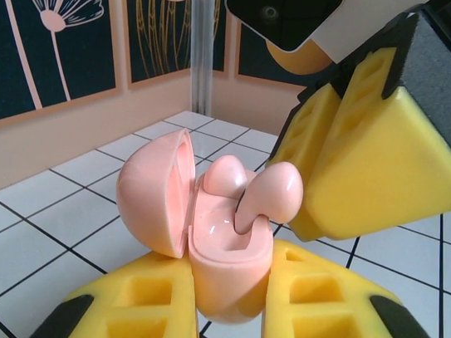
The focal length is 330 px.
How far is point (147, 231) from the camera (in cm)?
7.6
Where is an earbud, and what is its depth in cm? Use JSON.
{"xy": [272, 196], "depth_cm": 8.0}
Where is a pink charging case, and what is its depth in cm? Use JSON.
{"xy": [169, 213], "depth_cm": 7.4}
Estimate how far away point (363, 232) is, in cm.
8.6
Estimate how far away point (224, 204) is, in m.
0.092
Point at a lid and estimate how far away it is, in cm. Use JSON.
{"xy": [156, 182], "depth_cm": 7.6}
